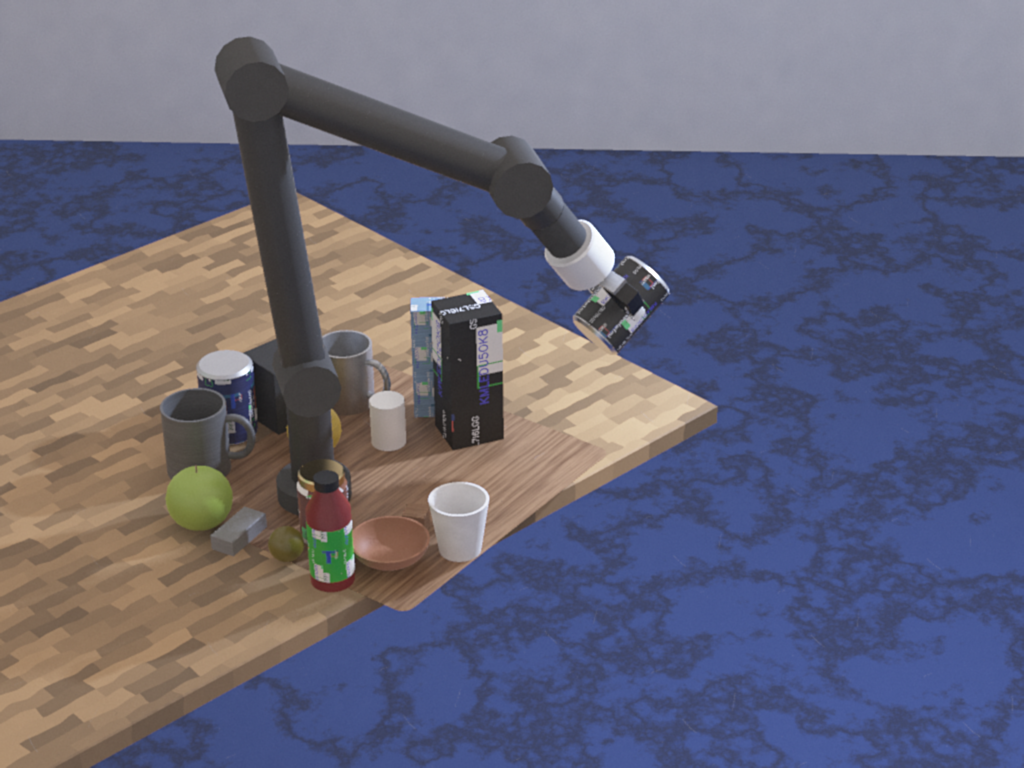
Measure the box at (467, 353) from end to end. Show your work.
True span ≈ 20.7 cm
Edges: (465, 294), (471, 446)
Apparent span = √((471 - 465)² + (446 - 294)²) = 152 px
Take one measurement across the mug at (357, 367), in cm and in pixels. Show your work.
True span ≈ 11.2 cm
Edges: (352, 331), (363, 411)
Apparent span = √((363 - 352)² + (411 - 331)²) = 81 px
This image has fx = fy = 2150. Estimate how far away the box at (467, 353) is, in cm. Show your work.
Distance = focal length · true span / apparent span = 2150 · 20.7 / 152 = 292.8 cm
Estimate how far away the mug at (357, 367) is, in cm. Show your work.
Distance = focal length · true span / apparent span = 2150 · 11.2 / 81 = 297.3 cm
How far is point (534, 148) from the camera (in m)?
5.836
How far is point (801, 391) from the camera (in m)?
4.740
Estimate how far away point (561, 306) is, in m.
5.080
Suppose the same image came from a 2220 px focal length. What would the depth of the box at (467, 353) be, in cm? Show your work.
Distance = focal length · true span / apparent span = 2220 · 20.7 / 152 = 302.3 cm
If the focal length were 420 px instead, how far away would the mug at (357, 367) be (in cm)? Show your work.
Distance = focal length · true span / apparent span = 420 · 11.2 / 81 = 58.1 cm
